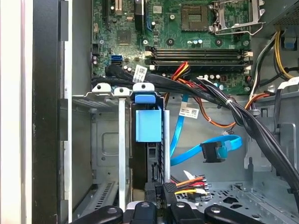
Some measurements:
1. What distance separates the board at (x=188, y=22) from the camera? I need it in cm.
31
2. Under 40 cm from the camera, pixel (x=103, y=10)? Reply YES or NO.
YES
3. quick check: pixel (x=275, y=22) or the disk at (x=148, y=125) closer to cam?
disk at (x=148, y=125)
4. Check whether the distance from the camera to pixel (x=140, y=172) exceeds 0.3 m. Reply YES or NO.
NO
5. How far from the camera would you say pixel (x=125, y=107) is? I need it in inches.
7
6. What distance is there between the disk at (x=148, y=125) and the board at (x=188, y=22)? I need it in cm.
22
